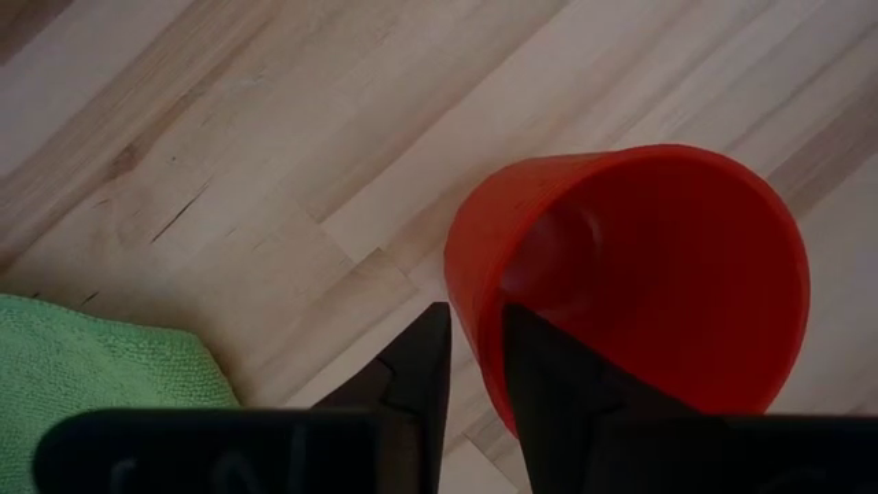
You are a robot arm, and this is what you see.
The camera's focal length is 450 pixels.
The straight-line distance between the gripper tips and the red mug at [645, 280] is 7.6 centimetres.
